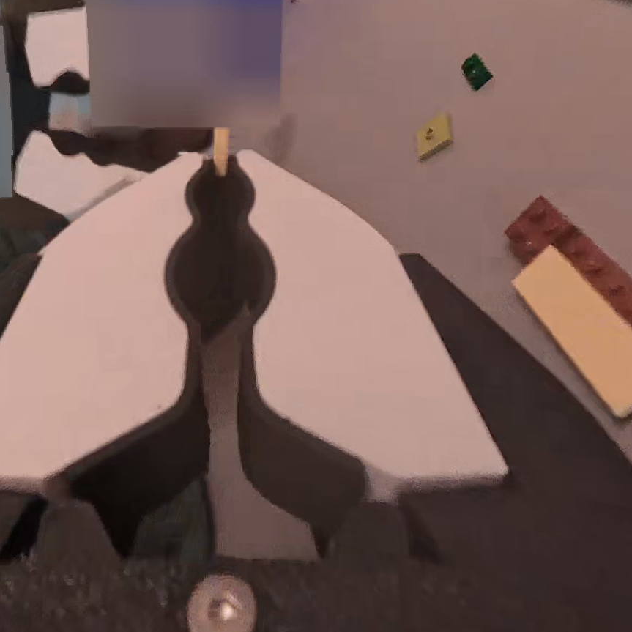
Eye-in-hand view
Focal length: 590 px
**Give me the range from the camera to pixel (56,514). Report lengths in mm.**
61

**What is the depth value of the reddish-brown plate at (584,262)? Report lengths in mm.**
179

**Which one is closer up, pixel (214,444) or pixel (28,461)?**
pixel (28,461)

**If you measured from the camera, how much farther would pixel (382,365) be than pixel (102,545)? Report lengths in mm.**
22

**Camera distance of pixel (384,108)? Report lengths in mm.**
288

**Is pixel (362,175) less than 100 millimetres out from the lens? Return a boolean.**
false

